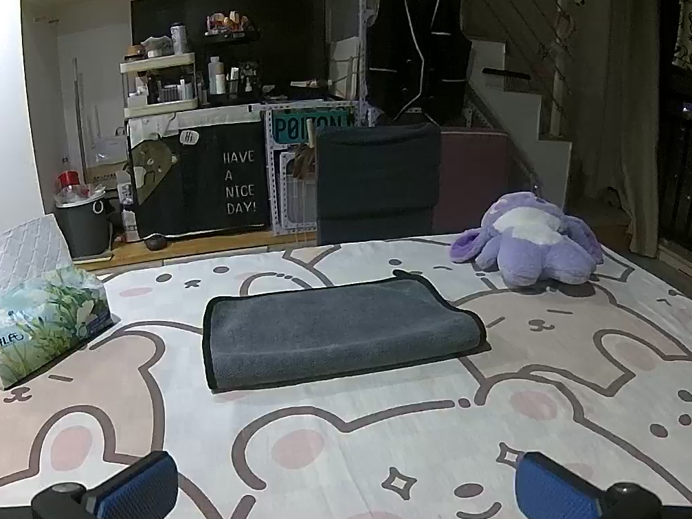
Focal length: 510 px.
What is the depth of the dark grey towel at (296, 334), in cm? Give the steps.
Actual span ≈ 30.6 cm
Opposite edges: (203, 348), (462, 310)
Span in the image = √((462 - 203)² + (348 - 310)²) = 262 px
Distance from the camera = focal length · actual span / span in the image = 510 · 30.6 / 262 = 59.6 cm
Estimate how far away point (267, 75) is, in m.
2.30
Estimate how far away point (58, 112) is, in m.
2.02
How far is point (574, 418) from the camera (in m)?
0.46
